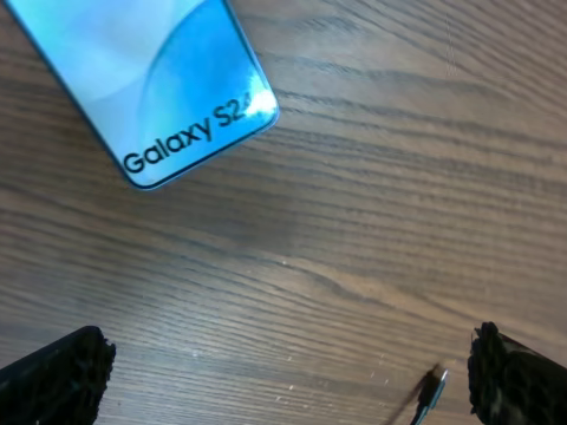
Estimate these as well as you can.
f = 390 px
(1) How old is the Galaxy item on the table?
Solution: The photo can't show how old it is.
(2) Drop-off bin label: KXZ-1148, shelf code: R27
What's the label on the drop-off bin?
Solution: The drop-off bin label is KXZ-1148.
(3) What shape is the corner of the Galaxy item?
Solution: Rounded corner
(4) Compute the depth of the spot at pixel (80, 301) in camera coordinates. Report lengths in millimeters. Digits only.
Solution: 196
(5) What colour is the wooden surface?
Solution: The wooden surface is brown.
